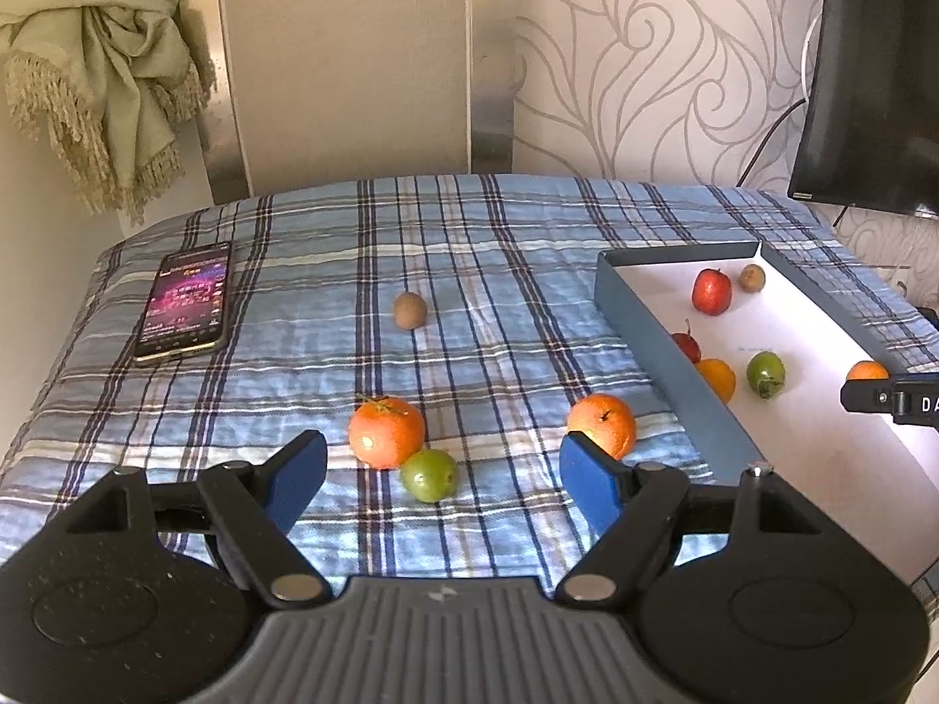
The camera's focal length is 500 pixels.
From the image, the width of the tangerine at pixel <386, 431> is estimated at 0.04 meters.
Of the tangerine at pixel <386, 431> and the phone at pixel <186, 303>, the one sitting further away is the phone.
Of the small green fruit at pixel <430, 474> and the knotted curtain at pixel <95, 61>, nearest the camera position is the small green fruit.
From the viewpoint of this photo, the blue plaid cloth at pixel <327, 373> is 0.31 meters away.
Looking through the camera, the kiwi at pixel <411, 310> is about 0.34 meters away.
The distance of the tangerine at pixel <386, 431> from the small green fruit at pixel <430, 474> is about 0.03 meters.
